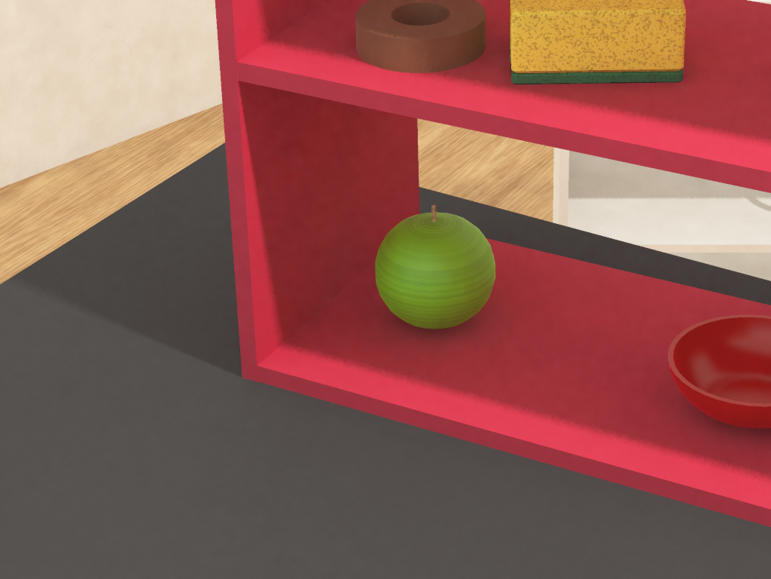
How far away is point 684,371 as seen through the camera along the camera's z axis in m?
1.191

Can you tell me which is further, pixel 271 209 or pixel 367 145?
pixel 367 145

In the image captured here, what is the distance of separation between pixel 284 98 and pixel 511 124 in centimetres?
17.5

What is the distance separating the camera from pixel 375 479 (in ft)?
3.783

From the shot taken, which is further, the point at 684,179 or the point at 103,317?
the point at 684,179

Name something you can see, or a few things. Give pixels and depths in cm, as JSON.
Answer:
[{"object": "sponge", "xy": [596, 41], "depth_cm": 109.2}]

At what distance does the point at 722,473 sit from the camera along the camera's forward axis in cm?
113.0

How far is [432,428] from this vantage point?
119.2 cm

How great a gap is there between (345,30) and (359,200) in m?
0.157

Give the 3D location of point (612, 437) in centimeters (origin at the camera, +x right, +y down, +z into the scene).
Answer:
(12.5, 8.1, 116.3)

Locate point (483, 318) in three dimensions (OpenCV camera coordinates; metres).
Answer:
(0.059, 0.017, 1.278)

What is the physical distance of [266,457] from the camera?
1175 mm

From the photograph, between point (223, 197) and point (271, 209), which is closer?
point (271, 209)

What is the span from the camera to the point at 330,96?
1.122 m

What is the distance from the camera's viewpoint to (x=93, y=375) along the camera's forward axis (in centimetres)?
125.5

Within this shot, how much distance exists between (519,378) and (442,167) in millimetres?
2158

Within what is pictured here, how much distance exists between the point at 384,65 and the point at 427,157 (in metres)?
2.271

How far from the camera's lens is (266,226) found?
121.2 cm
